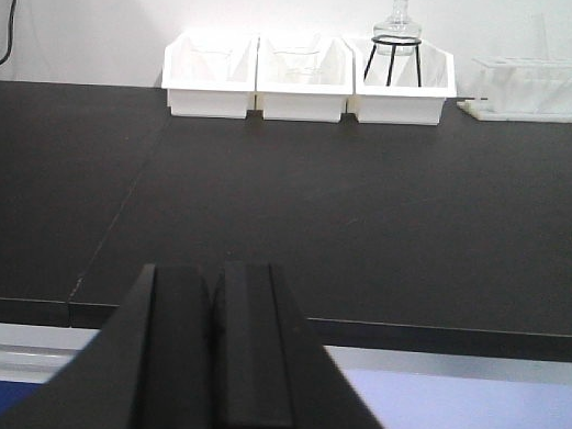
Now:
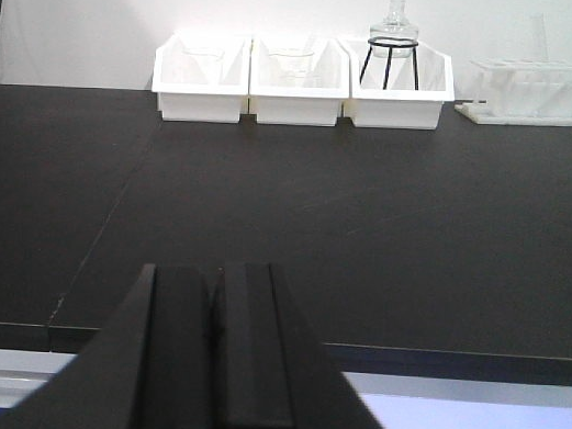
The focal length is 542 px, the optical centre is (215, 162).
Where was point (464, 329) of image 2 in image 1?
[460, 308]
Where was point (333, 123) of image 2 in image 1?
[337, 119]
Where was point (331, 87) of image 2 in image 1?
[335, 83]
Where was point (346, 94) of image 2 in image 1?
[350, 91]
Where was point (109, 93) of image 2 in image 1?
[119, 90]
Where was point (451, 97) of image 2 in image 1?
[453, 93]
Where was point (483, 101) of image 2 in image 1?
[485, 98]
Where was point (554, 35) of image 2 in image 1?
[555, 34]
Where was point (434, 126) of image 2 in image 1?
[436, 122]
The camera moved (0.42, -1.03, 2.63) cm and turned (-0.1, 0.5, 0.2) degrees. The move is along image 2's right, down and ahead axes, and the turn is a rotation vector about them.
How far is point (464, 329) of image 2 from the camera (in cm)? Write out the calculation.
Match in image 1: (460, 308)
Lens distortion: small
With the camera's turn undone = (460, 308) rotated by (0.1, -0.5, -0.2) degrees = (455, 306)
Parallax in y = 306 - 329 = -23 px
Pixels from centre = 306 - 162 = 144 px
Depth = (focal length * move down - pixels from centre * move ahead) / parallax = (542 * (-1.03) - 144 * 2.63) / (-23) = (-558.26 - 378.72) / (-23) = -936.98 / (-23) = 40.7 cm
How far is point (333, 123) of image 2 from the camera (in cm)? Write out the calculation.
Match in image 1: (337, 119)
Lens distortion: small
With the camera's turn undone = (337, 119) rotated by (0.1, -0.5, -0.2) degrees = (332, 118)
Parallax in y = 118 - 123 = -5 px, too small to triangulate
Depth by eye ~ 87.9 cm
